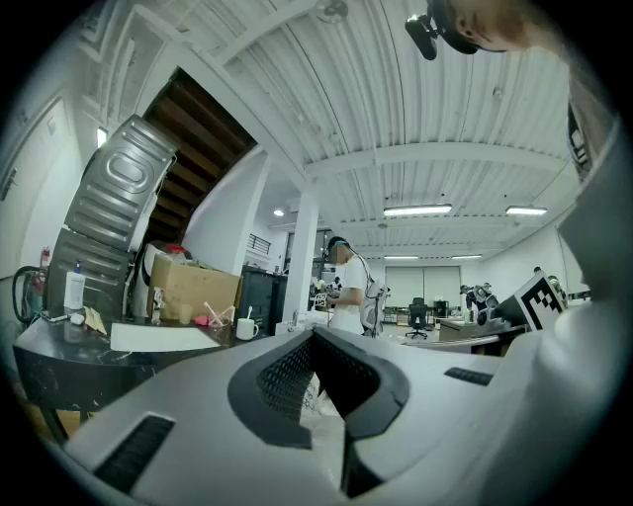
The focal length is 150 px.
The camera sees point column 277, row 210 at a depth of 6.73 m.
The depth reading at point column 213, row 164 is 1.50 m.
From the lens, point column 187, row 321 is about 0.62 m away.
